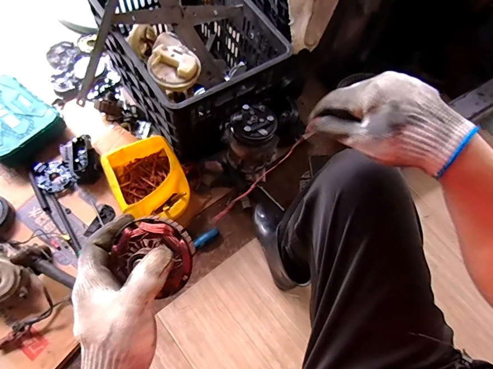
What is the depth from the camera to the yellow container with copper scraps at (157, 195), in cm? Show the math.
Opposite edges: (142, 139), (173, 220)
True span across the view ≈ 22.7 cm
Apparent span = sqrt((173 - 142)^2 + (220 - 139)^2) = 87 px
Focal length ≈ 320 px
Distance = focal length * true span / apparent span = 320 * 22.7 / 87 = 83.5 cm
